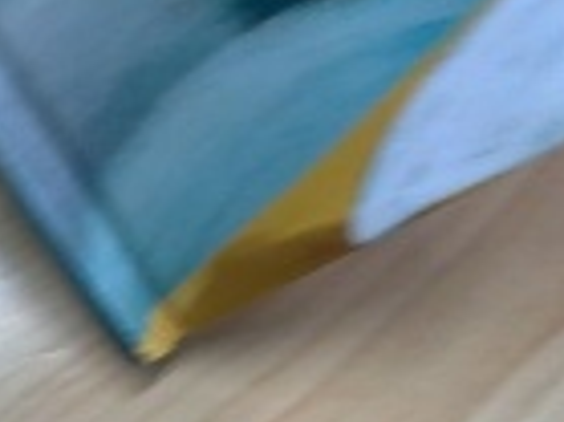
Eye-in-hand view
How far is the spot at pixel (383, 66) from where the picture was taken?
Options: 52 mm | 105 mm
105 mm
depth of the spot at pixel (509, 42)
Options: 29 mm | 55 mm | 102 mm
102 mm
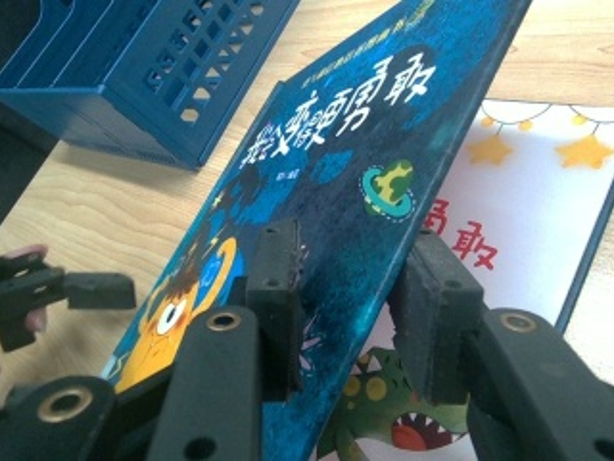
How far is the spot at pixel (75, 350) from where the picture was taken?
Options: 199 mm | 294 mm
294 mm
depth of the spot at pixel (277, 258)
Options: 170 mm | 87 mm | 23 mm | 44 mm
87 mm
